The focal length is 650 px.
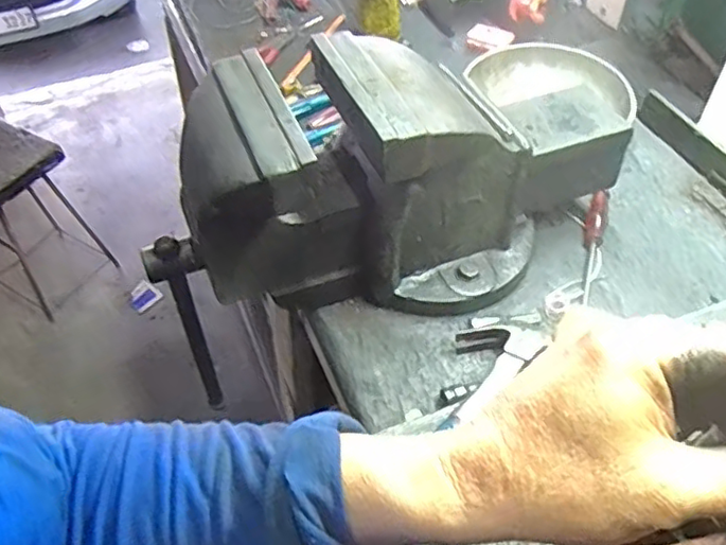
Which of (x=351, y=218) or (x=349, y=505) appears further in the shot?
(x=351, y=218)

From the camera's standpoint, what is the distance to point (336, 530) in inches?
11.09

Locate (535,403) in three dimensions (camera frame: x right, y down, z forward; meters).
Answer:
(0.068, 0.052, 0.263)

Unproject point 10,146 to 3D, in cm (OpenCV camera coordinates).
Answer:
(-87.4, -31.1, 157.5)

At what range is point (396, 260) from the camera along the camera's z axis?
74.2 centimetres

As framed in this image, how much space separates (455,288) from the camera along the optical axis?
77.2 cm

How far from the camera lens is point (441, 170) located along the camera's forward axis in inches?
25.92

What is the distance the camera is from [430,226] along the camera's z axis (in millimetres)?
724

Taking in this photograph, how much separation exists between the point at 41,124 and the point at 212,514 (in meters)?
2.48

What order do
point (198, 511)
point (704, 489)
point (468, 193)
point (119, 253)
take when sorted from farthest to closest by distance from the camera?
point (119, 253) > point (468, 193) > point (198, 511) > point (704, 489)

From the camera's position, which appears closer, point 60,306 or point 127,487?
point 127,487

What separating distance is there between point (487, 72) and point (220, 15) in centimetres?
58.9

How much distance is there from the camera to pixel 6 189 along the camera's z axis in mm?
1471

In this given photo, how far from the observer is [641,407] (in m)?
0.25

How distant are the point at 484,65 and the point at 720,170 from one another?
0.38 metres

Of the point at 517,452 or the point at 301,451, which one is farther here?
the point at 301,451

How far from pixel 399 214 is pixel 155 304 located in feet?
4.33

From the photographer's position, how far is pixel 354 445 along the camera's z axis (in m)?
0.30

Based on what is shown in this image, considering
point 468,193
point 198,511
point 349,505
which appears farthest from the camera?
point 468,193

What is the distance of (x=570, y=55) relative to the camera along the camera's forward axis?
105.5 cm

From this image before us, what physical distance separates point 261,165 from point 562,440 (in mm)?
383

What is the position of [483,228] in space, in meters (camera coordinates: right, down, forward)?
(0.141, -0.052, 0.771)
